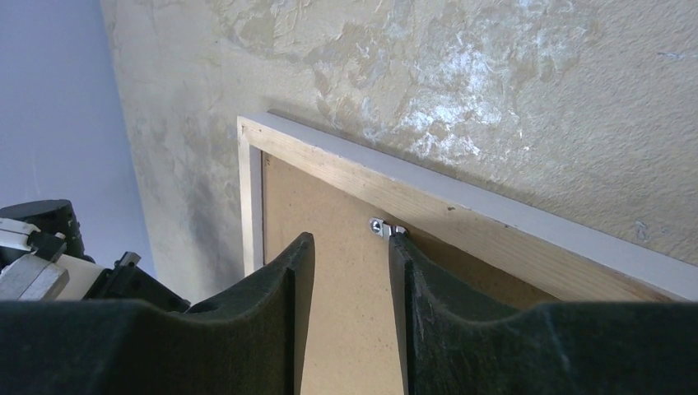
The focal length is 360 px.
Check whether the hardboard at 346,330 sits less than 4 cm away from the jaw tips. no
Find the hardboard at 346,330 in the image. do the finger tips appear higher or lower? higher
